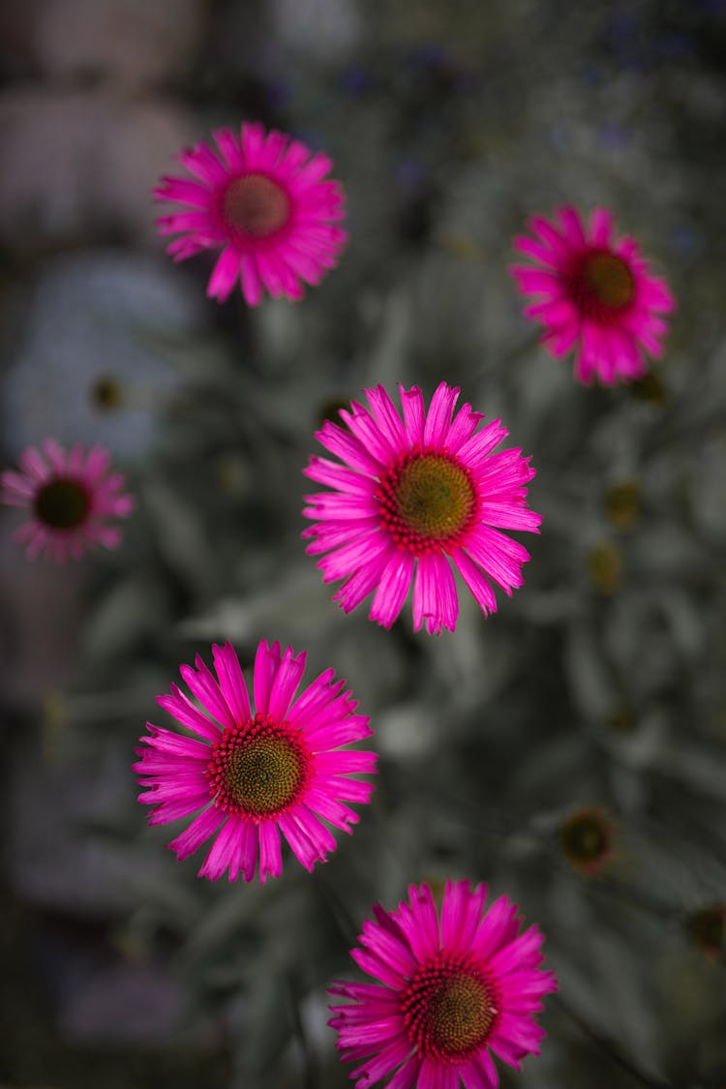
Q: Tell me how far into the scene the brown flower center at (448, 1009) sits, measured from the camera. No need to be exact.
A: 13 inches
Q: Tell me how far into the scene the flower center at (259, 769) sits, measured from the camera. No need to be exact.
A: 13 inches
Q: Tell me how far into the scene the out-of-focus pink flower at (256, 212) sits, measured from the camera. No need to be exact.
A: 16 inches
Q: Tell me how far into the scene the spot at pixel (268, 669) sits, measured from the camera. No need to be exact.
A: 13 inches
